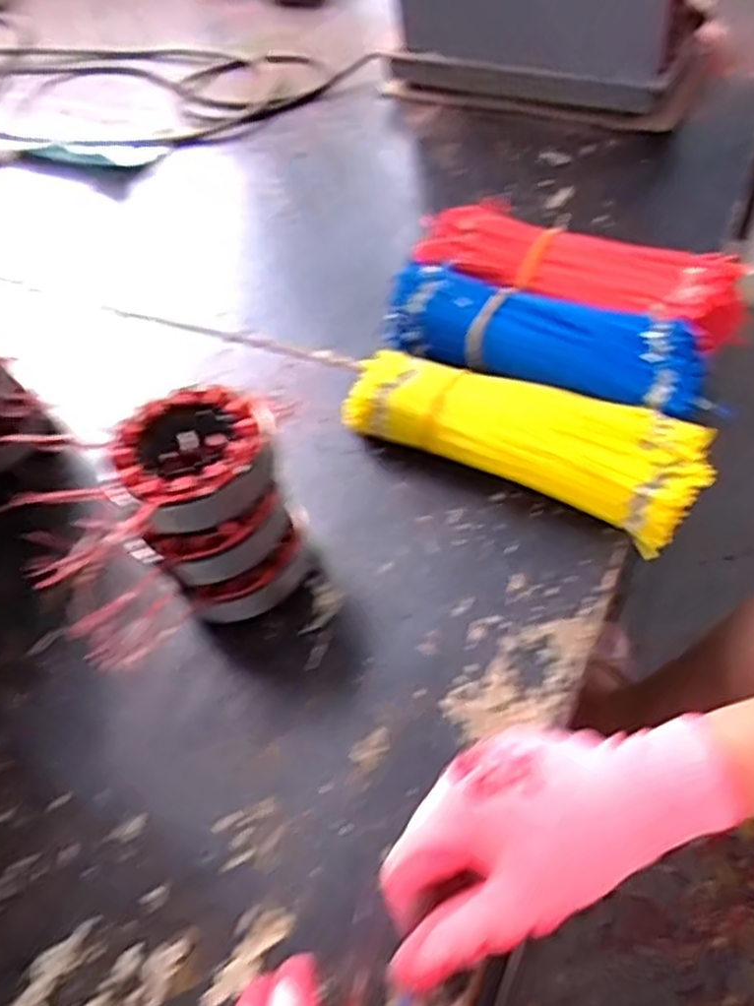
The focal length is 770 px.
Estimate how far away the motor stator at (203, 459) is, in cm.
43.4
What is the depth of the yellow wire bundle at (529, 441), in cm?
53.2
